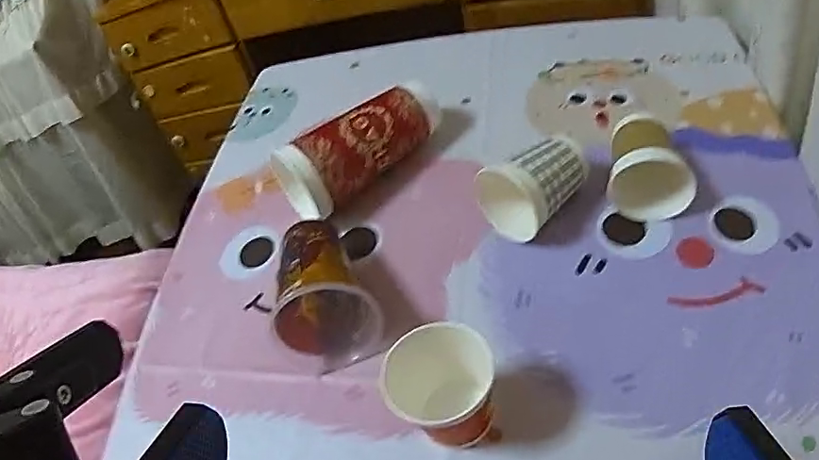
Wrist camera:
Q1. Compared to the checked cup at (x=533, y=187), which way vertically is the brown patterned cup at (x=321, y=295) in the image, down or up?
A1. down

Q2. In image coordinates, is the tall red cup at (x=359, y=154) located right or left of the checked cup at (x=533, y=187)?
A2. left

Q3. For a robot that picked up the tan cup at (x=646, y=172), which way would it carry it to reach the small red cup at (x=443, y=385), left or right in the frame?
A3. left

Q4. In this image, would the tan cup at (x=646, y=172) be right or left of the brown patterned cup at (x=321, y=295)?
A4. right

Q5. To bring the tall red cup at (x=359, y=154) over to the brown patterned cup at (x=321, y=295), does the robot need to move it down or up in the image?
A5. down

